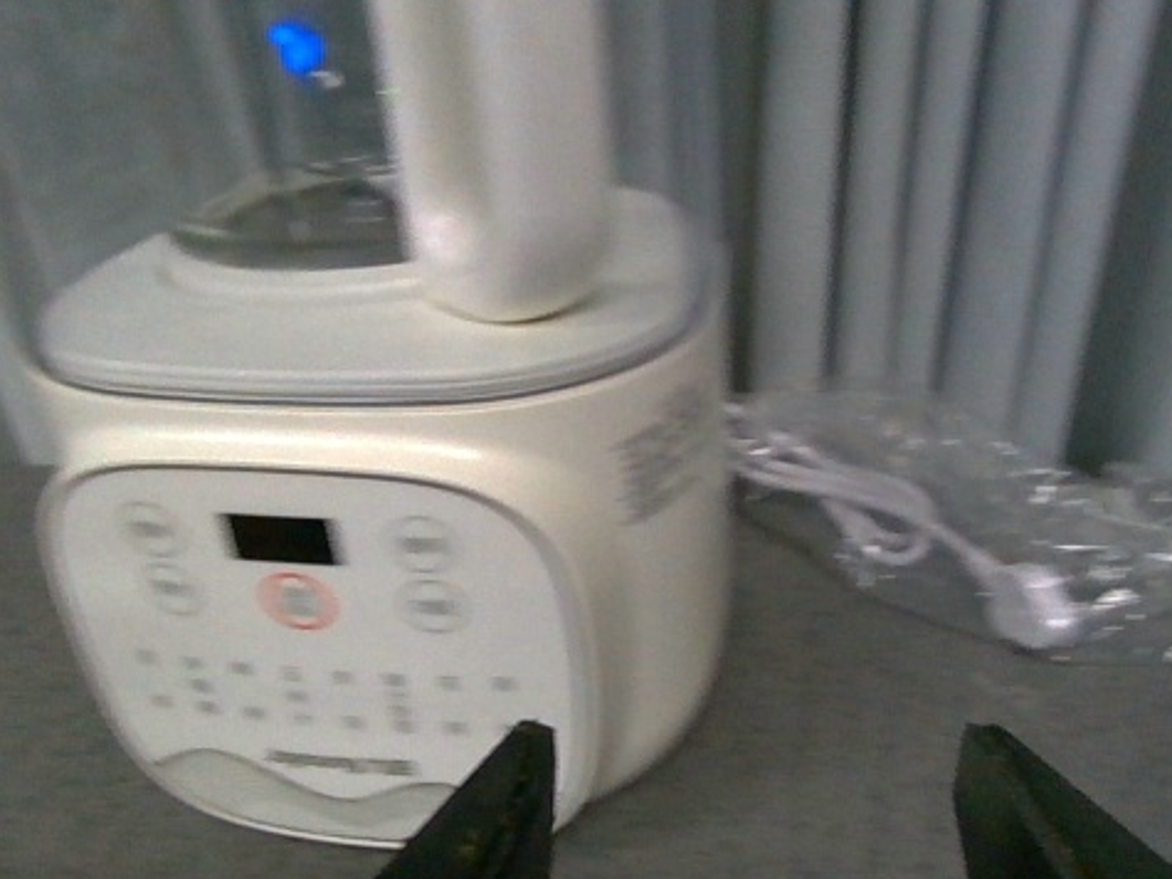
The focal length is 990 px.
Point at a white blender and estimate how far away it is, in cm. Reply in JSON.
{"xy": [381, 507], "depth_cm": 23.4}
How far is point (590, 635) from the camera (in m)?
0.26
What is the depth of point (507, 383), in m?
0.23
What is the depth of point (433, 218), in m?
0.25
